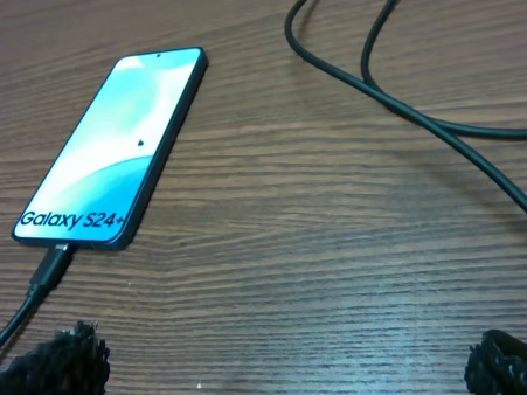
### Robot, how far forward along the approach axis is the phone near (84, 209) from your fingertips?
11.4 centimeters.

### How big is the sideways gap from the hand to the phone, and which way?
11.6 centimeters left.

